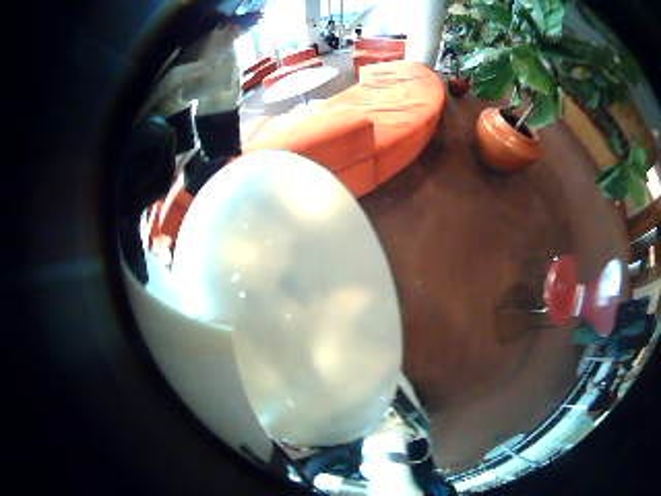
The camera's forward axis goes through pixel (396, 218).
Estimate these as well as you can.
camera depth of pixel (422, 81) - 126 cm
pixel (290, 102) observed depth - 162 cm
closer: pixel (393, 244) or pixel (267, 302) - Pixel (267, 302)
